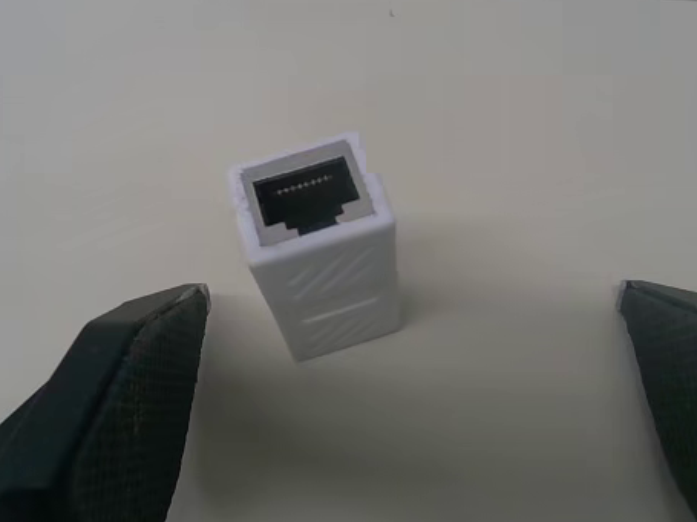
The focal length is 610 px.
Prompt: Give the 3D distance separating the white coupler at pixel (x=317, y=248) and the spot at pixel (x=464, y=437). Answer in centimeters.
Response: around 4.0 cm

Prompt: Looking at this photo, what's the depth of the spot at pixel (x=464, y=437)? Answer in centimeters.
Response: around 9.5 cm

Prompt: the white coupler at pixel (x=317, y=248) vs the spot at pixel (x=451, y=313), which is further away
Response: the spot at pixel (x=451, y=313)

